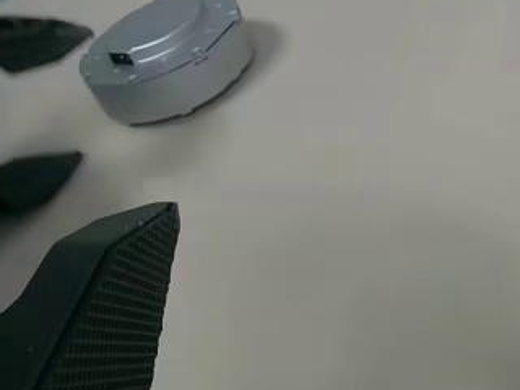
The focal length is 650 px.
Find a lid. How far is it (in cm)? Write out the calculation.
Pixel: (166, 52)
Edge pixels: (84, 75), (235, 0)
Size in pixels = sqrt((235 - 84)^2 + (75 - 0)^2) = 169 px
Real size ≈ 9.1 cm
Depth = focal length * real size / size in pixels = 650 * 9.1 / 169 = 35.0 cm
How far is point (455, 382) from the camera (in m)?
0.168
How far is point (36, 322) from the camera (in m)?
0.063
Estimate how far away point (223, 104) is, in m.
0.343
